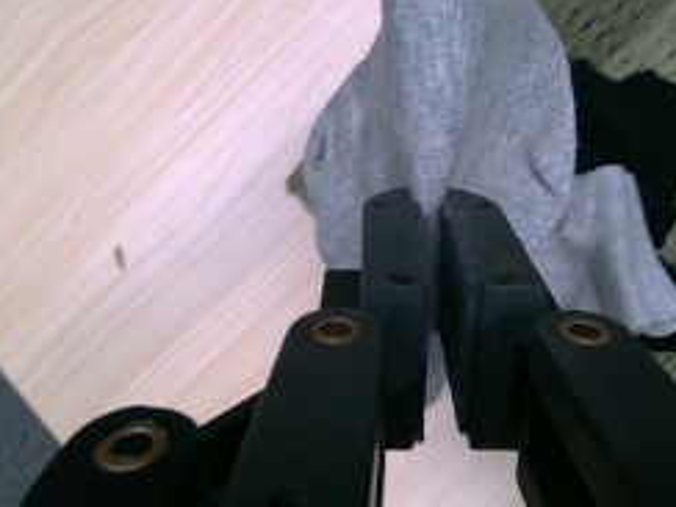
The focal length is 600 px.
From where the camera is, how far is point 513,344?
85 millimetres

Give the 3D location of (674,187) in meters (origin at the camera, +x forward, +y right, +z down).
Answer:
(0.321, 0.188, -0.037)

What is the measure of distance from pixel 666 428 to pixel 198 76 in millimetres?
385

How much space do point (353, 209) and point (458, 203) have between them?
0.06m

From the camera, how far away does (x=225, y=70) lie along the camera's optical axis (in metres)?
0.40

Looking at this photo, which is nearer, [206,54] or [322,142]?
[322,142]

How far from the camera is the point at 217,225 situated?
0.39m

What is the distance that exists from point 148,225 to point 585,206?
0.27 meters

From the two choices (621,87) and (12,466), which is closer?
(621,87)

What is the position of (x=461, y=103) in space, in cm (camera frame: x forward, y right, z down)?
(12.0, 2.5, -3.0)

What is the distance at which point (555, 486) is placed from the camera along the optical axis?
75mm

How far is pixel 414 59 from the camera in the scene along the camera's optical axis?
4.64 inches

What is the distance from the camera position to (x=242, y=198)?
391mm

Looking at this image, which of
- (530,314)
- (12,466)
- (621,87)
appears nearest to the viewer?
(530,314)

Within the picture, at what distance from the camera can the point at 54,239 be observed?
41.4 centimetres

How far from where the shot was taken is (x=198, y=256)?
39.5 cm

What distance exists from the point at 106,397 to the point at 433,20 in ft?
1.19

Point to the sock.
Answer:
[464, 117]
